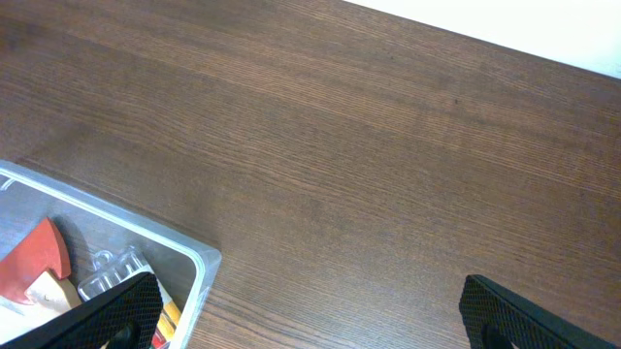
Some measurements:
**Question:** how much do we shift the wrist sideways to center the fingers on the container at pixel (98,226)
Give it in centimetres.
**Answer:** 25.1 left

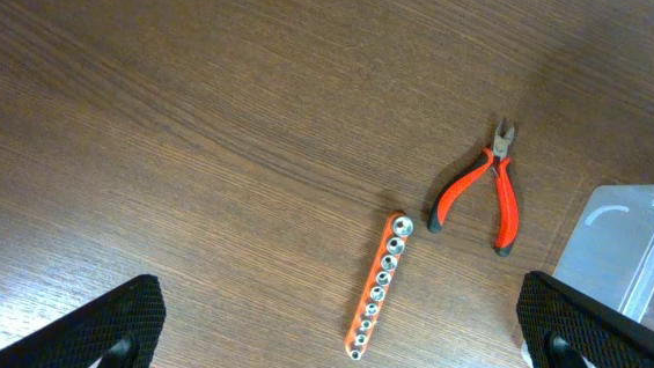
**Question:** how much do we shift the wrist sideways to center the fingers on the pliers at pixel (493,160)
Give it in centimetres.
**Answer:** 12.5 right

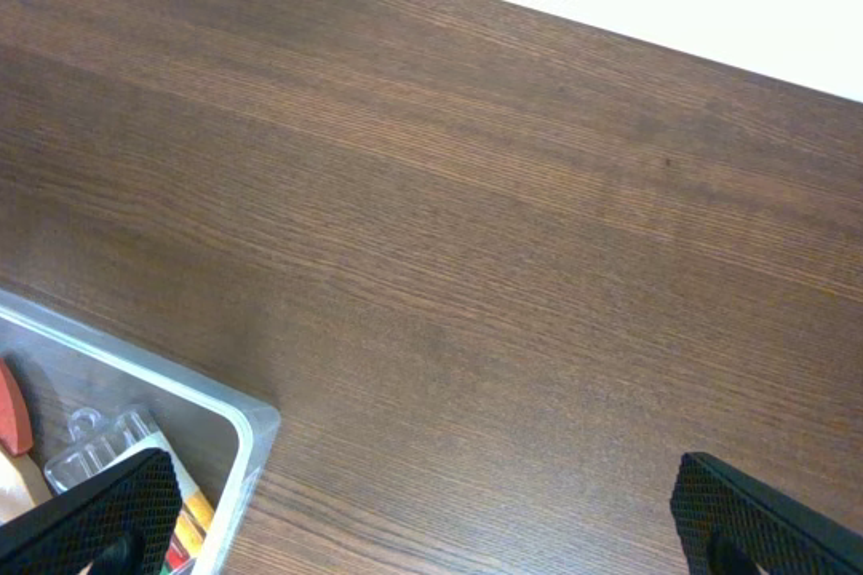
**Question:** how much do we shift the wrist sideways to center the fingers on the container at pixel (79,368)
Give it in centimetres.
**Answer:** 24.9 left

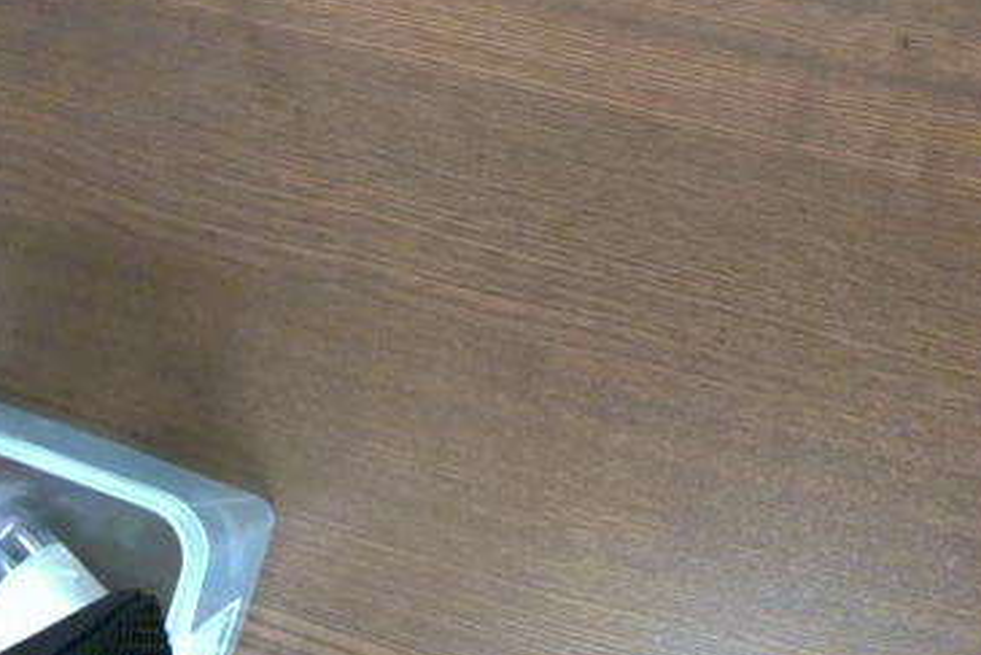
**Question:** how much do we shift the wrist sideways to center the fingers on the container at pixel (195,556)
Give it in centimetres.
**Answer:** 11.8 left

